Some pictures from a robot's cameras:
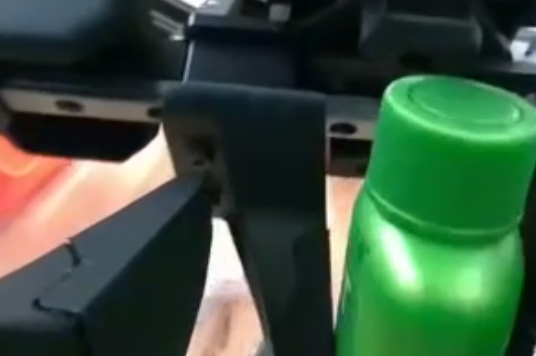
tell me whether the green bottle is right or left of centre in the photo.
Right.
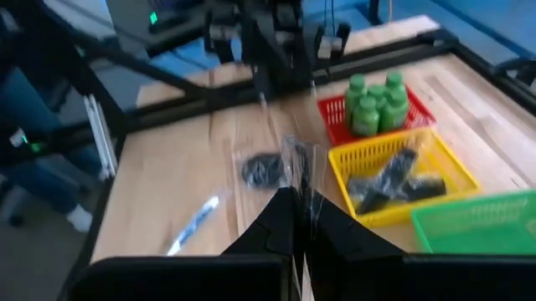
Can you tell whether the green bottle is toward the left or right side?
Right.
